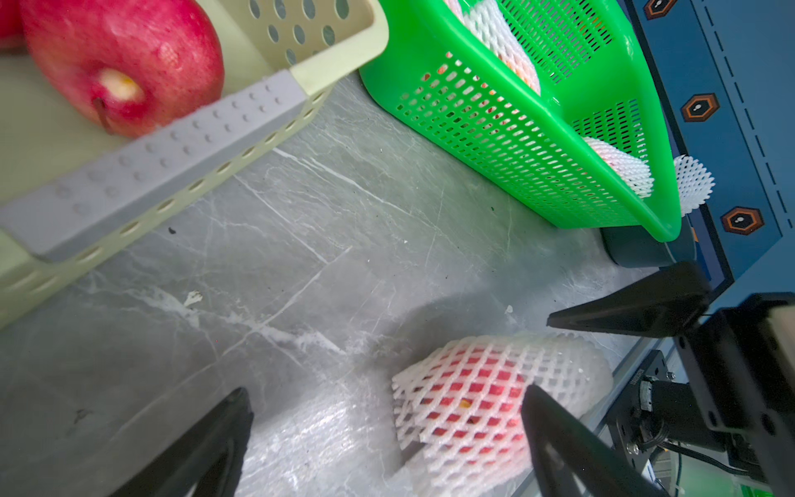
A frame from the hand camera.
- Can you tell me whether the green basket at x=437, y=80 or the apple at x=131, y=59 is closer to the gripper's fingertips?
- The apple.
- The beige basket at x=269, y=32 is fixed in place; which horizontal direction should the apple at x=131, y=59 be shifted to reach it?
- Right.
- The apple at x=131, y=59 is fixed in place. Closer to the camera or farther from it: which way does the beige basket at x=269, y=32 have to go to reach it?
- Closer.
